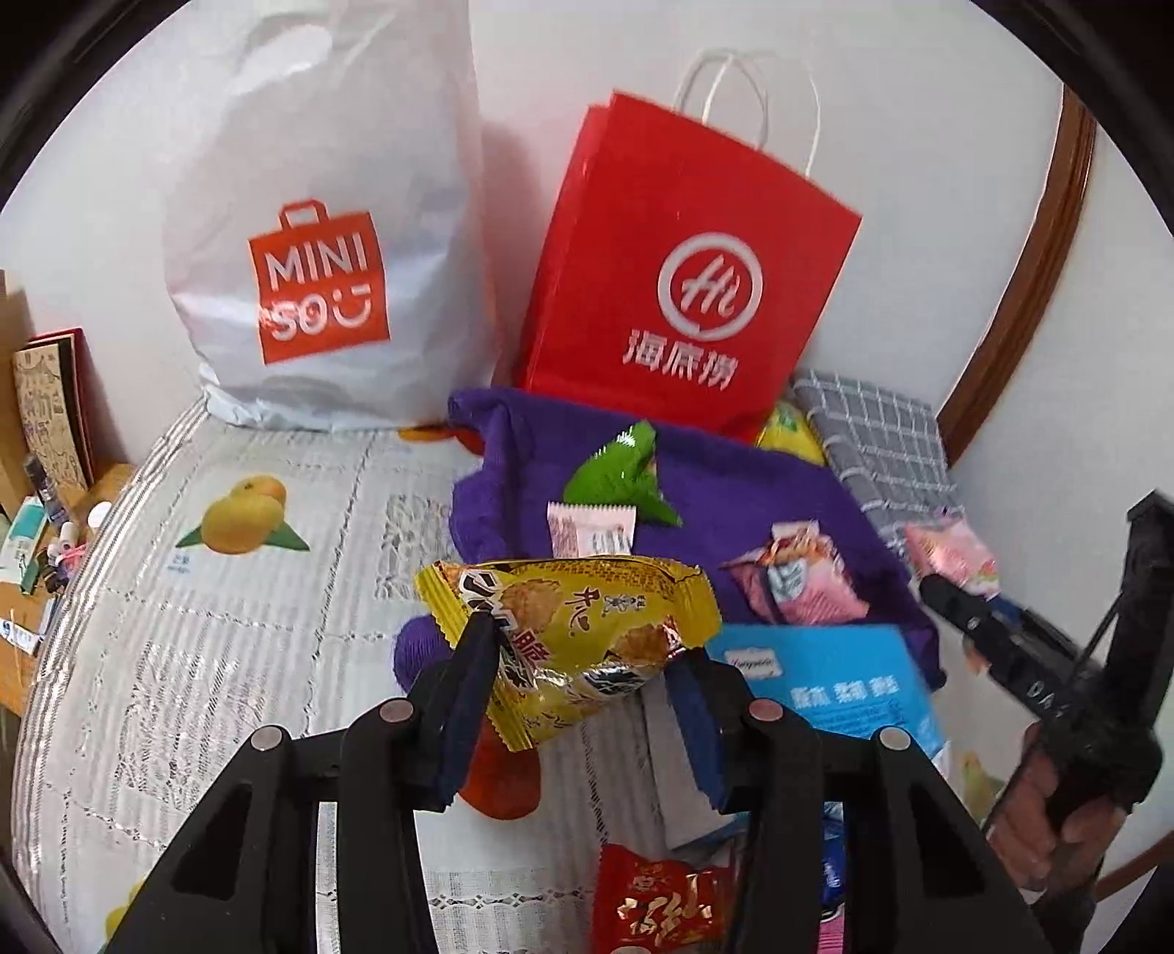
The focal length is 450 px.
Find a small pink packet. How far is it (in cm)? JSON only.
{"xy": [591, 529], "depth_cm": 26.3}
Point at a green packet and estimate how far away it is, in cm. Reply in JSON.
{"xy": [621, 473], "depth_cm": 27.7}
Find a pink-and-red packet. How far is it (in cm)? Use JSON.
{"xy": [795, 579], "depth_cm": 23.4}
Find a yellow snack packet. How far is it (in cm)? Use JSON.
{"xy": [579, 624], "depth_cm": 10.6}
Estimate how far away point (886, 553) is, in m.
0.323
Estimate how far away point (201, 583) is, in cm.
17.2
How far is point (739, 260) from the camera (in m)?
0.280
